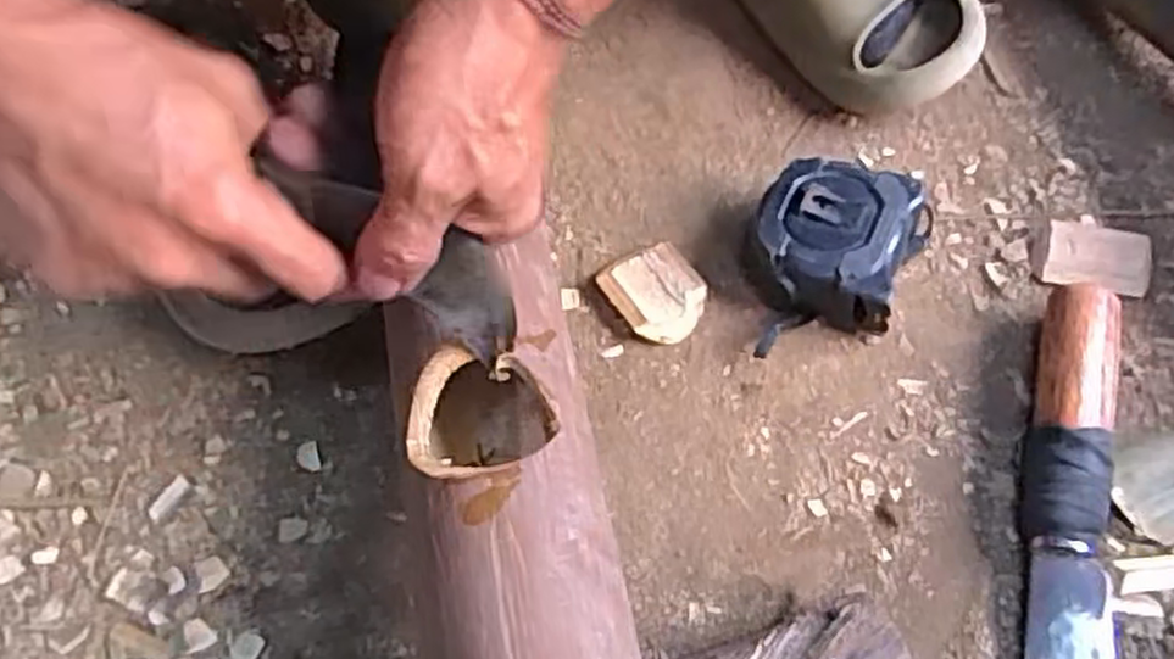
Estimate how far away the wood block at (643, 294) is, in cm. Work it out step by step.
Edge pixels: (619, 260), (685, 340)
True size ~ 5.6 cm
Size in pixels = sqrt((685 - 619)**2 + (340 - 260)**2) = 104 px
Focal length ~ 950 px
Depth = focal length * true size / size in pixels = 950 * 5.6 / 104 = 51.2 cm
